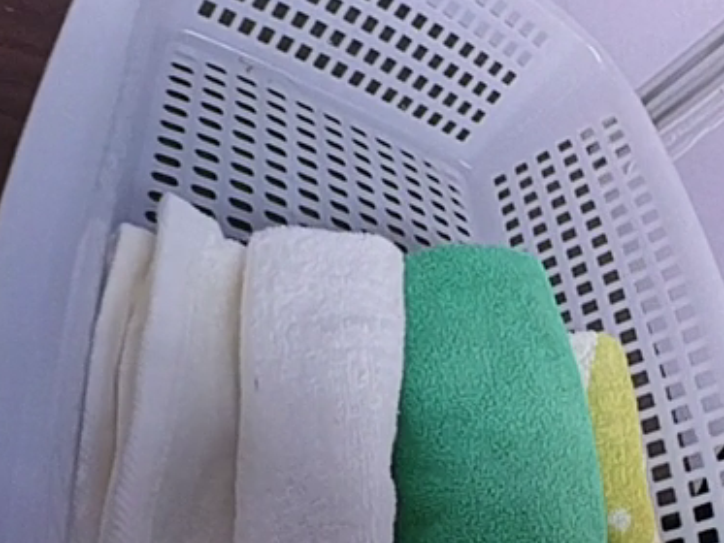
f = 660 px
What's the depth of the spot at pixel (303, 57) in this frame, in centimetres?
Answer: 30.5 cm
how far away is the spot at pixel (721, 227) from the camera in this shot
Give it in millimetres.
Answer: 507 mm
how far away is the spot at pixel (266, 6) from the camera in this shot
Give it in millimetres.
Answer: 282 mm
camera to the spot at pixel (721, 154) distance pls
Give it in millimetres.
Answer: 524 mm
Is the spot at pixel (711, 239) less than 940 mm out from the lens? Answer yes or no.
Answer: Yes
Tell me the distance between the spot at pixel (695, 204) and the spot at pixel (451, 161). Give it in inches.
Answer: 12.0 in
